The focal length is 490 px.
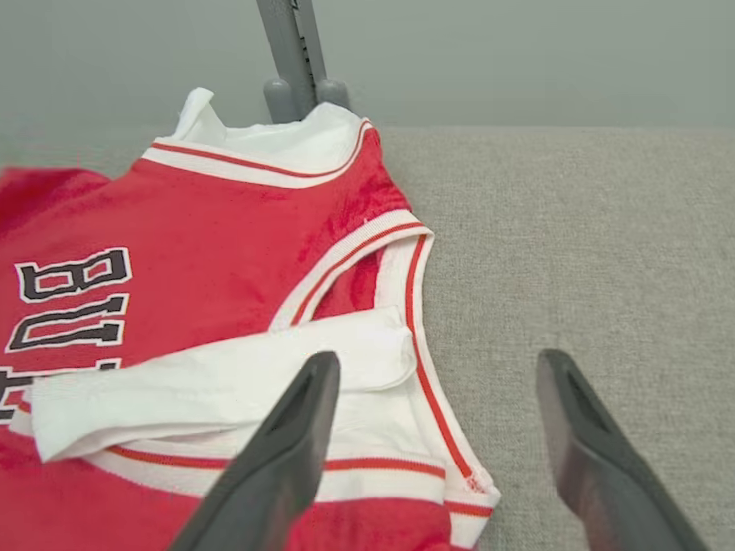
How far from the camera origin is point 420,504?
147 millimetres

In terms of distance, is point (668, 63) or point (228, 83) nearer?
point (668, 63)

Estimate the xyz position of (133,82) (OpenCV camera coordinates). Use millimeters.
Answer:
(-314, -260, 731)

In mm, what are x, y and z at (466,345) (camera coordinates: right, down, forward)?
(43, 31, 211)

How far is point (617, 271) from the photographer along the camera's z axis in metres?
0.232

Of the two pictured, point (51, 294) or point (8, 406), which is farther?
point (51, 294)

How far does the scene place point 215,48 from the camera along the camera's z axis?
678 millimetres

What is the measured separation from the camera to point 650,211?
26.2 cm

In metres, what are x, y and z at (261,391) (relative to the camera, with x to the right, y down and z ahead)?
(-0.039, 0.043, 0.184)

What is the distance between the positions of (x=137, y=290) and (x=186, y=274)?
0.075 ft

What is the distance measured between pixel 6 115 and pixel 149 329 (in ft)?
2.517

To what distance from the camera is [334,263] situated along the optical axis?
0.240m

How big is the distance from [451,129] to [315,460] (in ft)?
1.006

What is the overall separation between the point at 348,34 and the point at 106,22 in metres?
0.305

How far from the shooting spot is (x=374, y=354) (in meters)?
0.189

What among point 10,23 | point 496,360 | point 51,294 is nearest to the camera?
point 496,360

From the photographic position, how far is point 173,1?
643 mm

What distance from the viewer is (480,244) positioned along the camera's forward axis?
0.834 ft

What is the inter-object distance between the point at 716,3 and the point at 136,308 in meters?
0.652

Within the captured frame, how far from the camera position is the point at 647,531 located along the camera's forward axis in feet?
0.198

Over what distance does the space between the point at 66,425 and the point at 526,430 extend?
16.1 cm

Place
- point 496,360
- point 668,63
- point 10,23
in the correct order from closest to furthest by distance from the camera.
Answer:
1. point 496,360
2. point 668,63
3. point 10,23

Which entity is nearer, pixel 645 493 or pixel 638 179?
pixel 645 493
